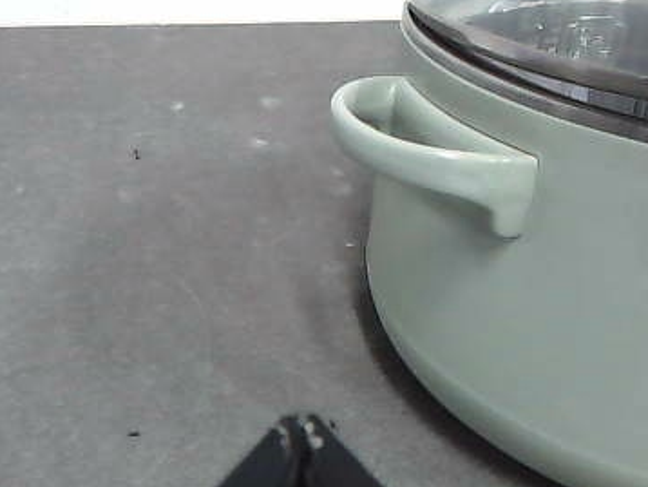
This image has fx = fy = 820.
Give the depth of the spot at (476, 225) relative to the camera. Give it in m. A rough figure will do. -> The camera is 0.24 metres from the spot at (476, 225).
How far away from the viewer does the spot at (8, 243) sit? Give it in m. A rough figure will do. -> Somewhere near 0.41 metres.
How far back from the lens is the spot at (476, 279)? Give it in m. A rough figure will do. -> Close to 0.25 metres.
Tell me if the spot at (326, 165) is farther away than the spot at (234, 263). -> yes
